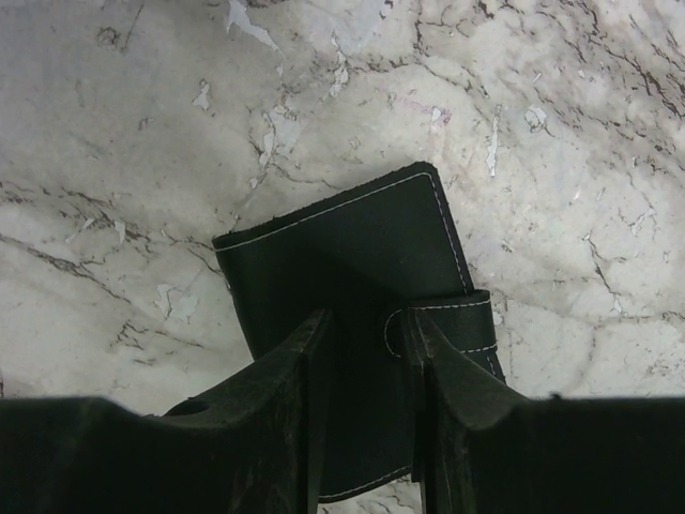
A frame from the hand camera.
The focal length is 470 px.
Prompt: How far is point (367, 148) from where the picture was taken?
a) 27.5 cm
b) 15.4 cm
c) 8.6 cm
d) 4.8 cm
Response: b)

Prompt: How far is point (556, 319) from me, looking through this camera?
a) 17.2 cm
b) 5.2 cm
c) 31.3 cm
d) 9.5 cm
Response: a)

Prompt: Determine whether point (534, 459) is positioned farther from the camera than point (141, 217).
a) No
b) Yes
Response: a)

